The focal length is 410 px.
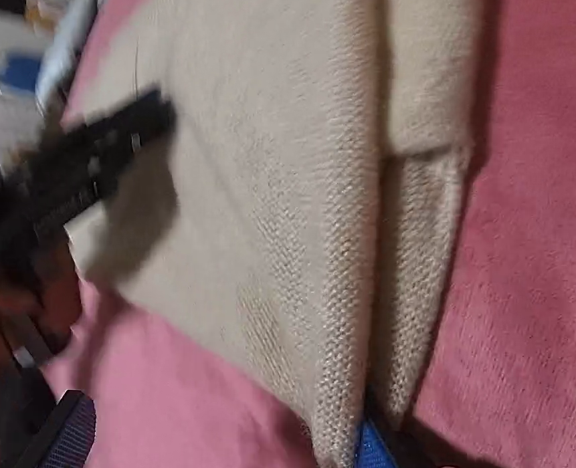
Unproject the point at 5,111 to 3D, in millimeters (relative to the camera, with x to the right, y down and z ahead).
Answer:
(-1476, -724, 1776)

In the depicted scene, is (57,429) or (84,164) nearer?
(57,429)

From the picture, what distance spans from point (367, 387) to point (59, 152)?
19.5cm

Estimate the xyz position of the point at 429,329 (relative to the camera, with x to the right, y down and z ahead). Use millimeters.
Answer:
(37, 23, 99)

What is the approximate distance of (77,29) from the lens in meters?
1.295

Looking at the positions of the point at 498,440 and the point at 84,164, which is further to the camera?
the point at 84,164

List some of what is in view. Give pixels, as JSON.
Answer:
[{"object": "sweater", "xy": [281, 99]}]

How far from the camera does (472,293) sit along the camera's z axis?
9.3 centimetres

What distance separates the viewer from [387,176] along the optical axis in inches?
4.35

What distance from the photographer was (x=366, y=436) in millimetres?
93

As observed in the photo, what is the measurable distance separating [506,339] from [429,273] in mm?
26

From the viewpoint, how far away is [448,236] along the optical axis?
0.319ft

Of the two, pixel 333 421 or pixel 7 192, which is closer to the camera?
pixel 333 421

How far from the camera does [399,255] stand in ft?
0.349

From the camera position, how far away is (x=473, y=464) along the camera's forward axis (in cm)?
8.0

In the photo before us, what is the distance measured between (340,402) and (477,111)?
0.084 m

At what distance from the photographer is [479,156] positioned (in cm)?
9.7
